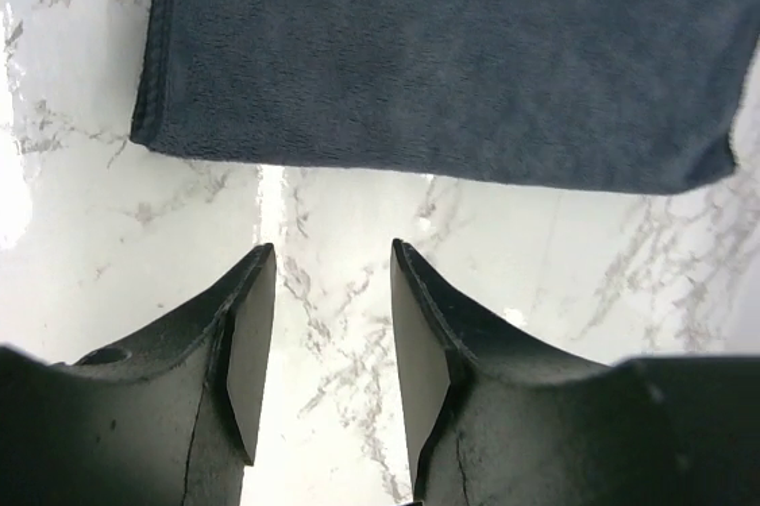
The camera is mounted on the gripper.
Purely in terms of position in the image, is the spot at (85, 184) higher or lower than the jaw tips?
The spot at (85, 184) is higher in the image.
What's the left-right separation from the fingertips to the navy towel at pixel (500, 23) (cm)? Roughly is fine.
It comes to 7 centimetres to the right.
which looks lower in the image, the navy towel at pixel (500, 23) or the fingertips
The fingertips are lower in the image.
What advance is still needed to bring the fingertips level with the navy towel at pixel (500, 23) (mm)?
108 millimetres in the pointing direction.
